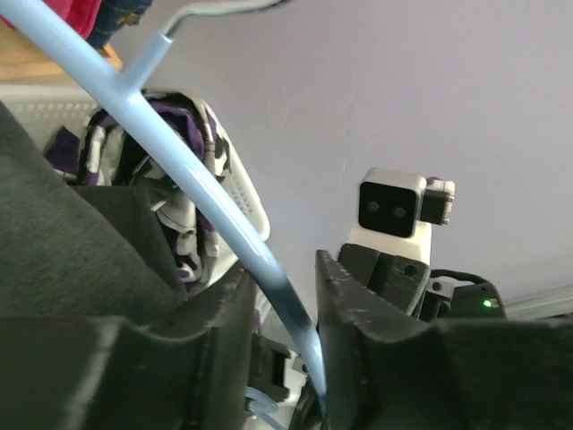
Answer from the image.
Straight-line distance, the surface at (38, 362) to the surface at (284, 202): 65.0 cm.
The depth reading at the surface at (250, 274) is 11.7 cm.
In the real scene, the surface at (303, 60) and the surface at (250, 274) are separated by 50.9 cm, point to point.
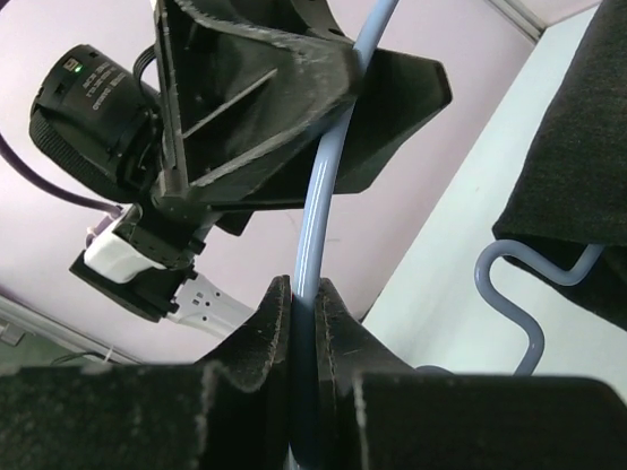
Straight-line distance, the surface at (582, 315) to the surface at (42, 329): 84.7 cm.
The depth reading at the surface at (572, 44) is 74.6 cm.
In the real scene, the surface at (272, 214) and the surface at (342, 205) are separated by 14.4 cm, point to point.
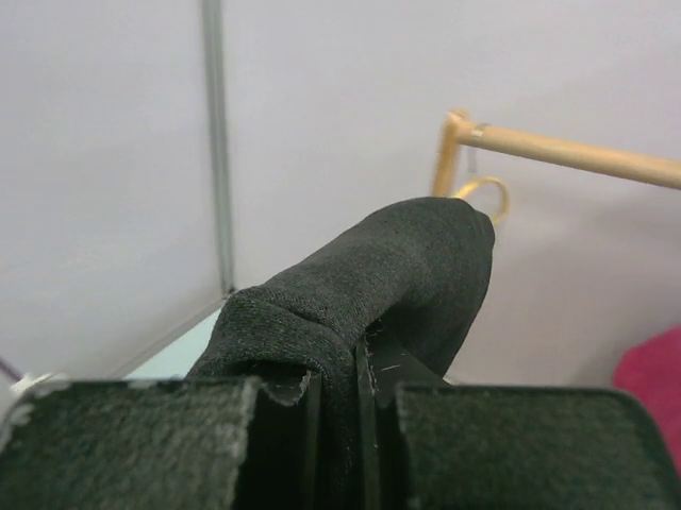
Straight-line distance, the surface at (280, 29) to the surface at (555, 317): 75.0 cm.
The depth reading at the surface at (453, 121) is 49.3 cm.
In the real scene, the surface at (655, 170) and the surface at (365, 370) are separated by 48.7 cm, point to point.
